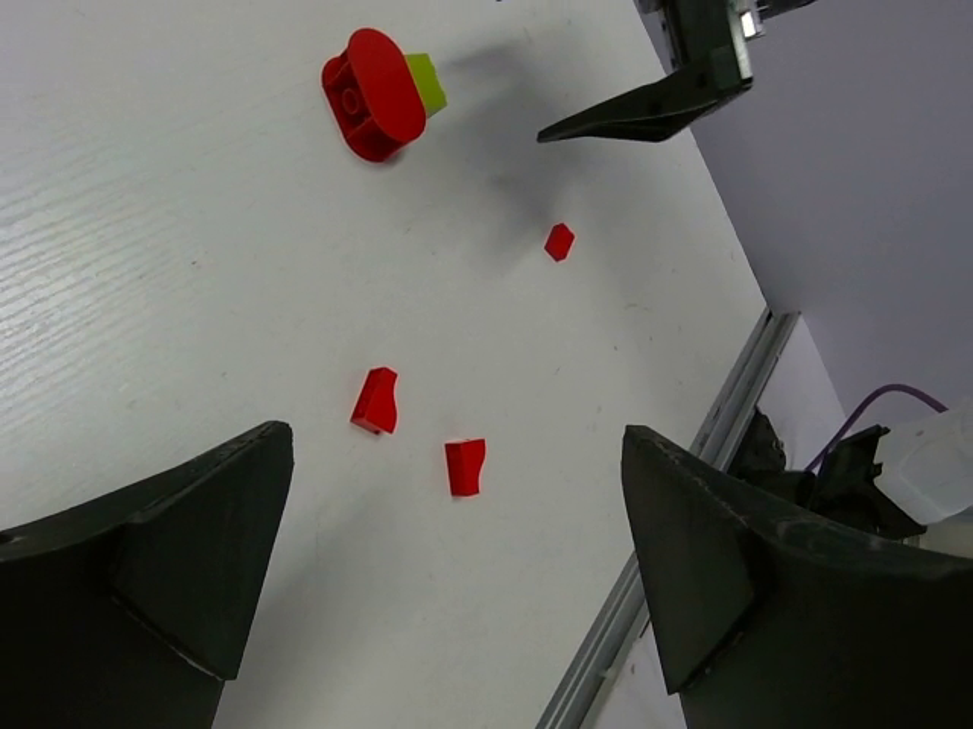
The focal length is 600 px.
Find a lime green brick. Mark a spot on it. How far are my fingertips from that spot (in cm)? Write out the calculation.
Where the fingertips would meet: pixel (453, 437), depth ≈ 14.9 cm
Lime green brick: pixel (420, 67), depth ≈ 34.4 cm
Forward = object depth - fingertip depth = 34.4 - 14.9 = 19.5 cm
Right of the fingertips ≈ -2.6 cm
Down from the fingertips ≈ -19.3 cm
Total distance = √(forward² + right² + down²) = √(19.5² + (-2.6)² + (-19.3)²) = 27.6 cm
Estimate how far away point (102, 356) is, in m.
0.249
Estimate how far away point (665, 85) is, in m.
0.292
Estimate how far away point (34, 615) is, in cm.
6.5
